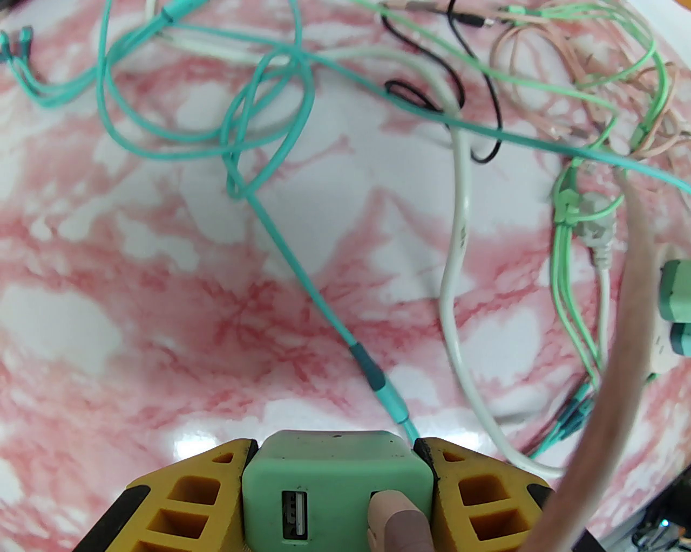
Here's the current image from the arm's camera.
The spot at pixel [100, 112] sits 136 millimetres from the camera.
Measured from the camera, the spot at pixel [513, 149] is 180 millimetres away.
The spot at pixel [398, 322] and the spot at pixel [603, 192] differ in depth, and the closer of them is the spot at pixel [398, 322].
The real-world distance between the spot at pixel [603, 192] and the spot at pixel [523, 292] is approximately 112 millimetres.
Seen from the camera, the spot at pixel [562, 304] lies at a depth of 183 millimetres.
Measured point to point, the spot at pixel [513, 149] and the spot at pixel [259, 15] are 160 millimetres apart.
The camera sees the spot at pixel [259, 15] at a depth of 153 millimetres.
The spot at pixel [523, 292] lies at roughly 178 millimetres from the camera.
